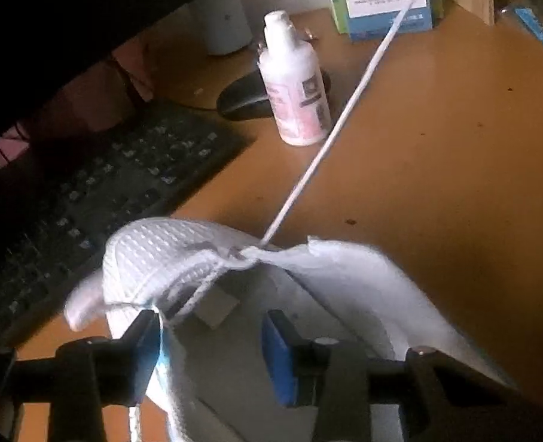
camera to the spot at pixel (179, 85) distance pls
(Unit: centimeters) About 49.6 centimeters.
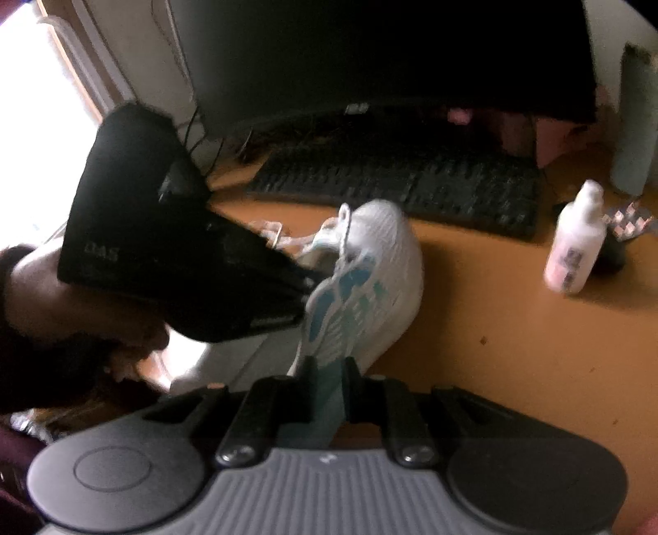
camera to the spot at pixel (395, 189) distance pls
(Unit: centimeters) About 35.3 centimeters.
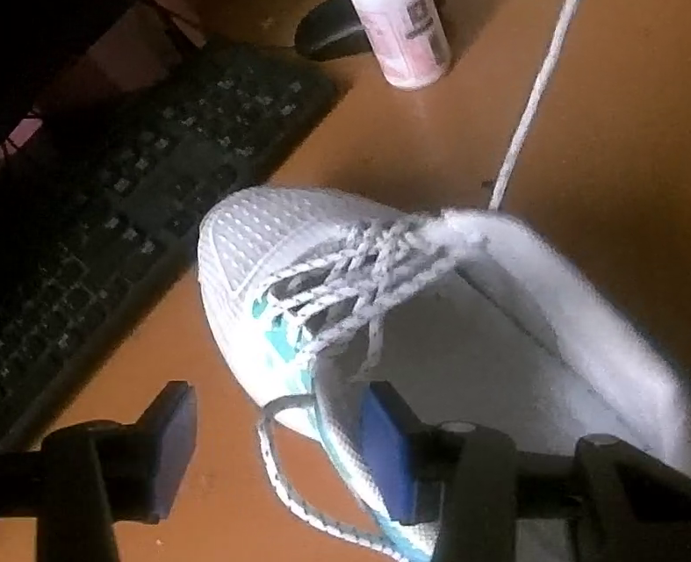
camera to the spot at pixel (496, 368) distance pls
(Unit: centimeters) About 23.0 centimeters.
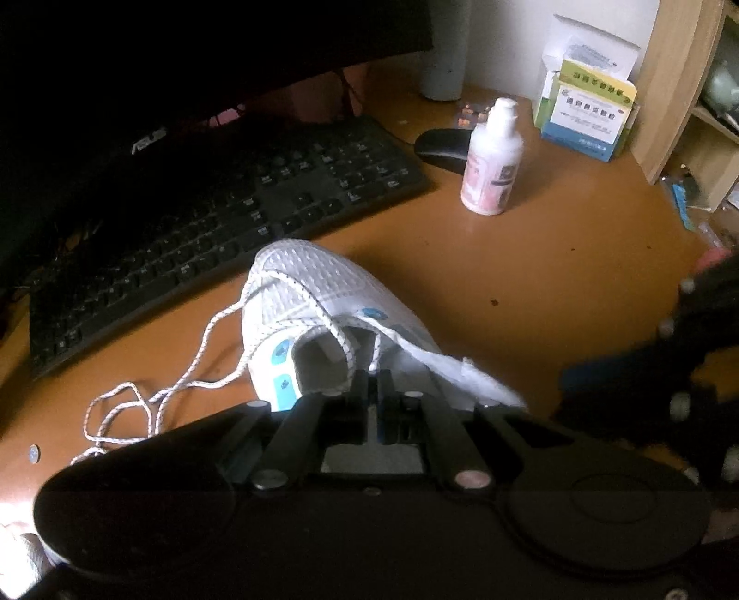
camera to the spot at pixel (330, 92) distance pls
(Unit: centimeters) About 34.1 centimeters.
